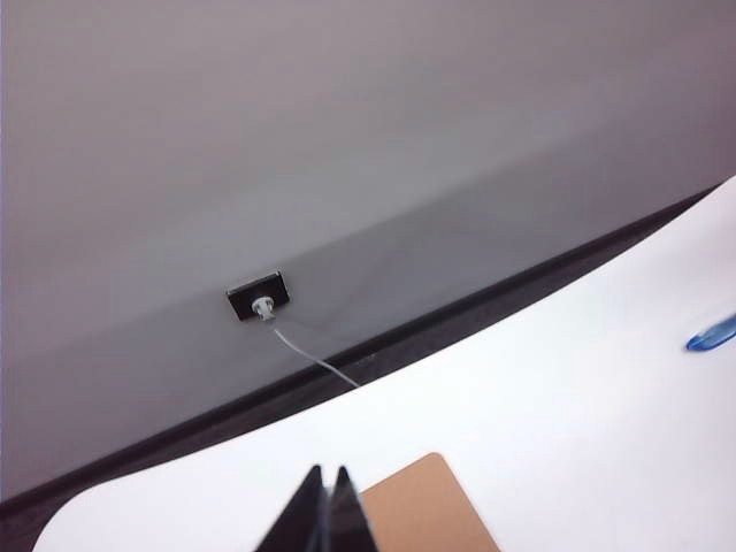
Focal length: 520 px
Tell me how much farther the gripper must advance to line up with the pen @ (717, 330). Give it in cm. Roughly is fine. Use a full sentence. The forward distance from the fingertips along the tool axis to the pen @ (717, 330) is 28 cm.
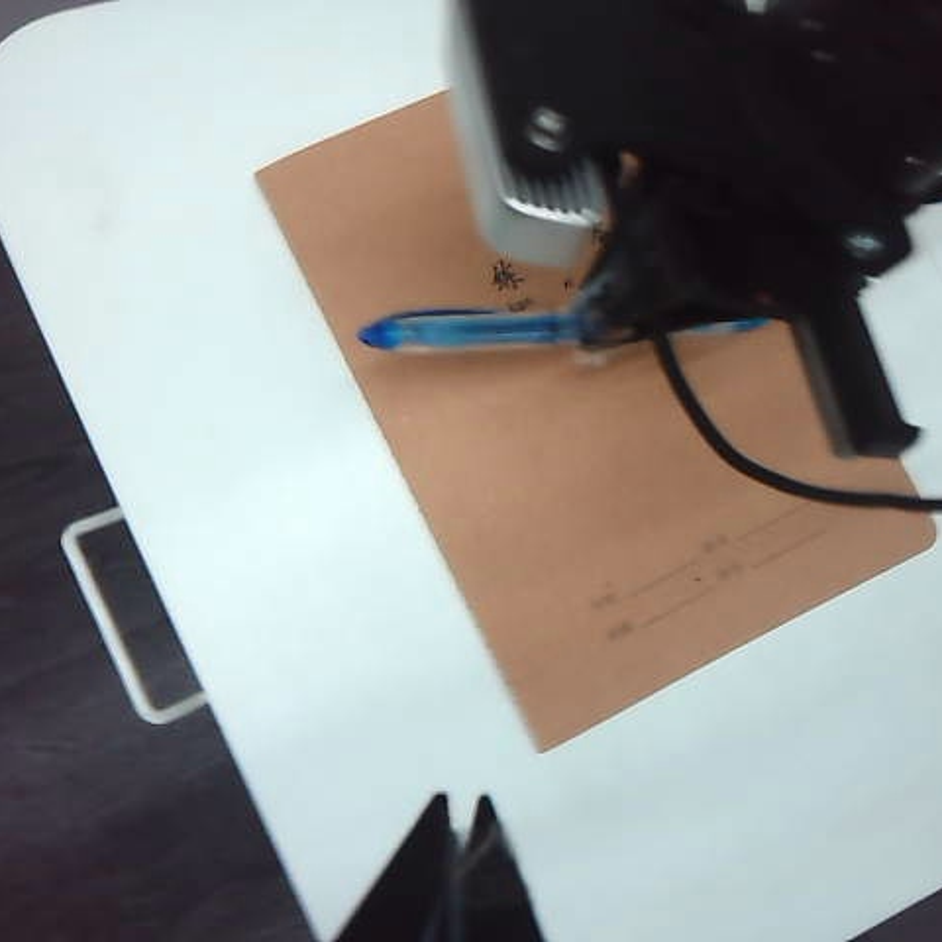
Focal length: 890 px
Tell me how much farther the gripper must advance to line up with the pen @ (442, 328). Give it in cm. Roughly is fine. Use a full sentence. The forward distance from the fingertips along the tool axis to the pen @ (442, 328) is 22 cm.
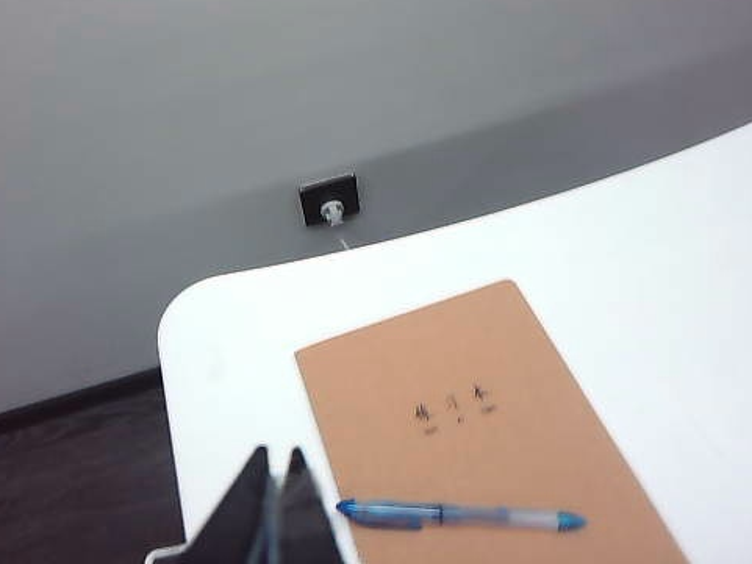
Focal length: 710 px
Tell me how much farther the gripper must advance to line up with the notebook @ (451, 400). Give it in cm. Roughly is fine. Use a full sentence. The forward distance from the fingertips along the tool axis to the notebook @ (451, 400) is 30 cm.
